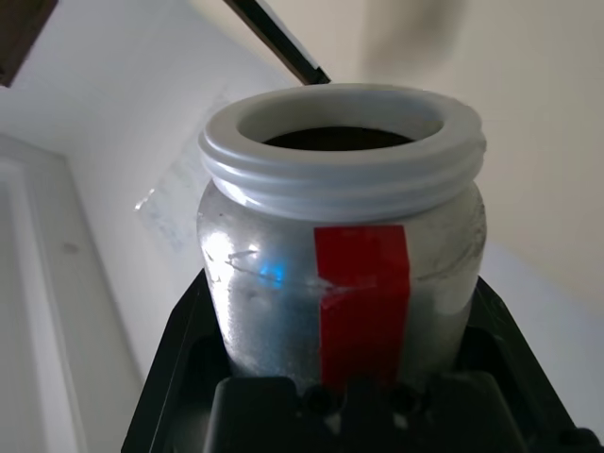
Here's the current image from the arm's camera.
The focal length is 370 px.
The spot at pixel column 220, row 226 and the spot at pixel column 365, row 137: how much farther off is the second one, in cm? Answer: 2.4
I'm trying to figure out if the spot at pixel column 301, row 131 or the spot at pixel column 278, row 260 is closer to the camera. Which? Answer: spot at pixel column 278, row 260
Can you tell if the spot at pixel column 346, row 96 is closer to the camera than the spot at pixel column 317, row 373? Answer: no
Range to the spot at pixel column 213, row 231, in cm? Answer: 6.8
